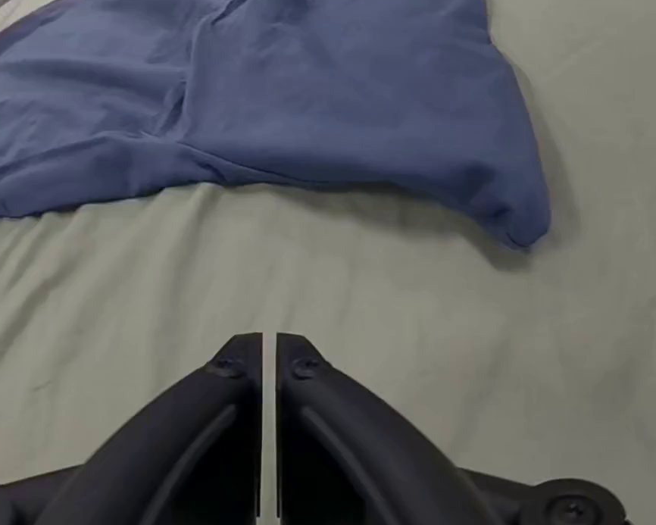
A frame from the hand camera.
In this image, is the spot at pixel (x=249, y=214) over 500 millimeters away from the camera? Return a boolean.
False

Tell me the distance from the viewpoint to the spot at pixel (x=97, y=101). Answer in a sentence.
The spot at pixel (x=97, y=101) has a depth from the camera of 285 millimeters.

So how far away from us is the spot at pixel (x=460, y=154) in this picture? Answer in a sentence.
In camera coordinates, the spot at pixel (x=460, y=154) has a depth of 159 millimeters.

